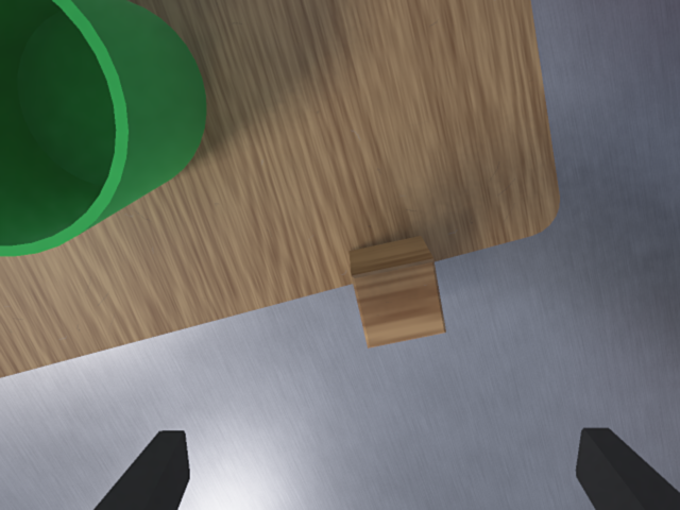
L/R of the mug w.r.t. gripper: left
the block above/below tool axis (wrist cam) (inches): 0.7 up
fingertips to the mug along approach axis (inches): 3.6
lateral correction for the point at [568, 302]: right
planar end effector move to the point at [520, 99] (inches): 2.3 to the right; 3.5 up
the point at [612, 214] left-right relation to gripper: right
the block camera depth (inches): 7.7
